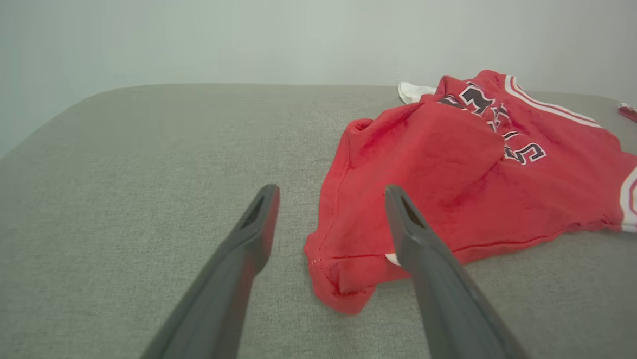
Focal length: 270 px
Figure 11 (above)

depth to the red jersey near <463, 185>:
8.0 in
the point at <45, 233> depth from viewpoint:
7.6 in
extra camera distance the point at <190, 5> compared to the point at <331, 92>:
4.7 in
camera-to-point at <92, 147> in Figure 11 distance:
10.8 in
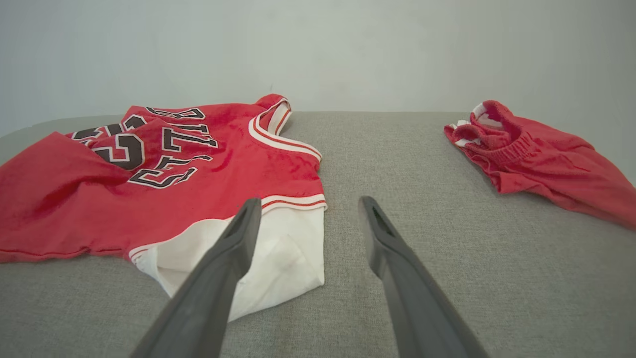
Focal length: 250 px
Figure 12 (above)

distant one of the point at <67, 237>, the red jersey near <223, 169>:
the red jersey near <223, 169>
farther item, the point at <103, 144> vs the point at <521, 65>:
the point at <521, 65>
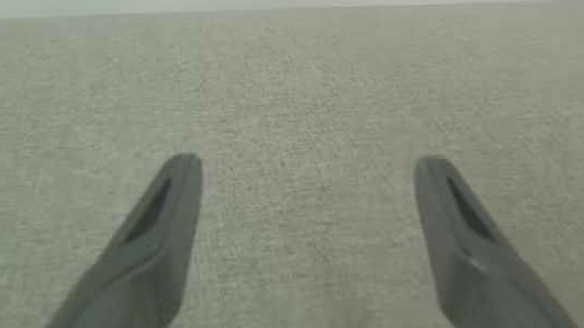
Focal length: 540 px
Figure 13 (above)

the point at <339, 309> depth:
5.7 in
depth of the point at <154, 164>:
7.4 in
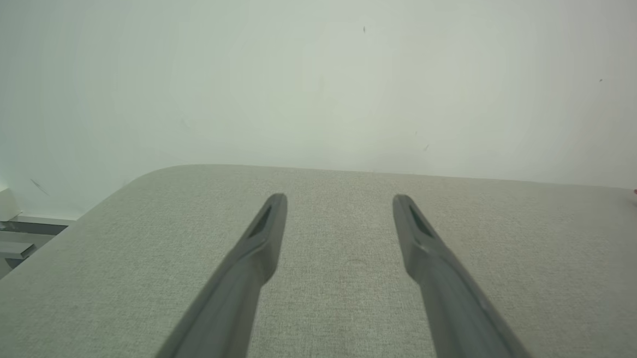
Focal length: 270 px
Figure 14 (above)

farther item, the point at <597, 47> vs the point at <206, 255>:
the point at <597, 47>
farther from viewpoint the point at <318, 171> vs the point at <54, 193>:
the point at <54, 193>
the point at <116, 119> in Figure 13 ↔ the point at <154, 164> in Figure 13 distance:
1.4 in
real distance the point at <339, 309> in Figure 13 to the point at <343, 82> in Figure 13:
5.0 in
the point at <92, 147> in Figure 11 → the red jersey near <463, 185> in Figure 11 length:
14.3 in
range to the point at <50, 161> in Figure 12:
8.9 in
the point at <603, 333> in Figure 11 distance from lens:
6.1 in
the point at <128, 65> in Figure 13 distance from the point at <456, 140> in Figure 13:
6.0 in
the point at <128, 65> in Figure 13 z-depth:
9.9 in
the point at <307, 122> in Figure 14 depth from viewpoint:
25.2 in
